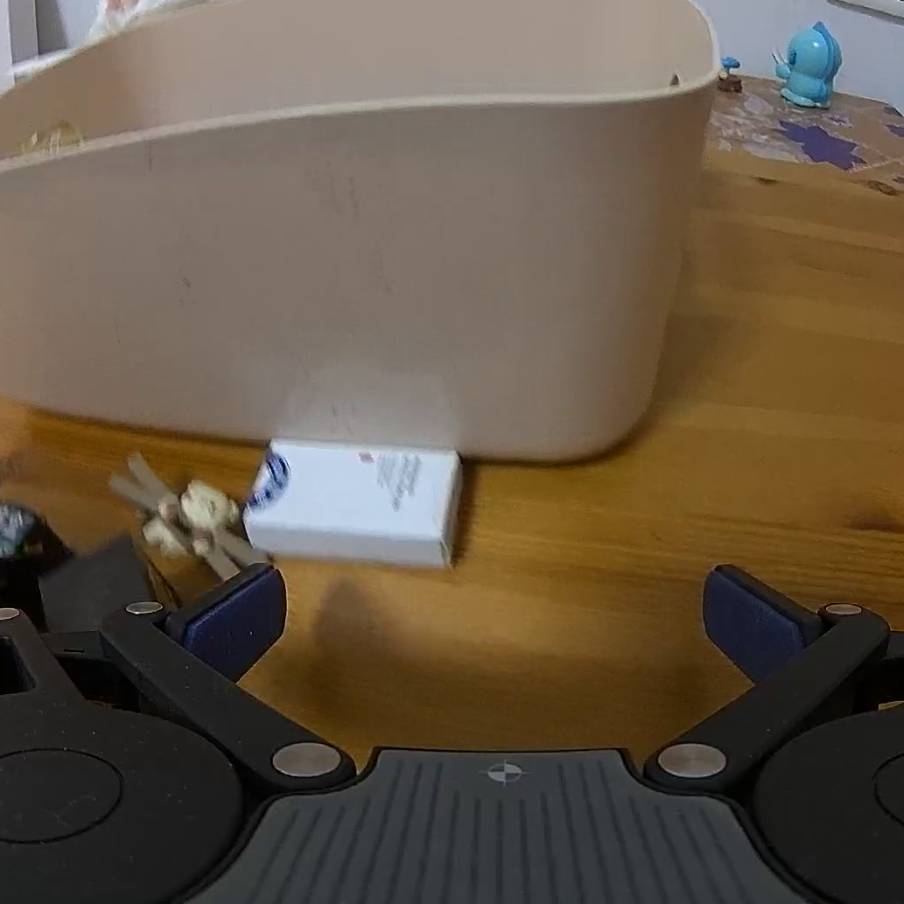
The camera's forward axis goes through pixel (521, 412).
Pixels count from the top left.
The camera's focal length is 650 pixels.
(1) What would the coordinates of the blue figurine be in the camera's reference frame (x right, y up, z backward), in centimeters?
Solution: (24.1, 27.8, -42.7)
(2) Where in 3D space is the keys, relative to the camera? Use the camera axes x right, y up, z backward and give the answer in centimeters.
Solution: (-9.8, -3.0, -18.0)
